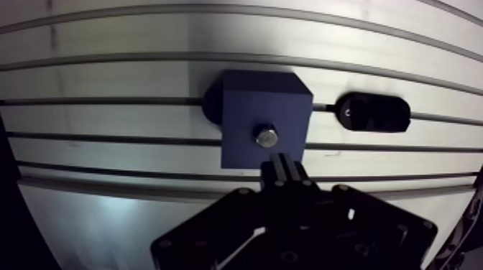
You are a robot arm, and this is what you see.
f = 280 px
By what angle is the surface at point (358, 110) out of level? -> around 12 degrees
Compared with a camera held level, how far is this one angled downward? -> around 62 degrees
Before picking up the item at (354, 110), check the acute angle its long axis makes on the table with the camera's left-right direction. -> around 1 degree
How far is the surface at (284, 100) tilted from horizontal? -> around 2 degrees
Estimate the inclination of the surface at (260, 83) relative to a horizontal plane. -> around 90 degrees
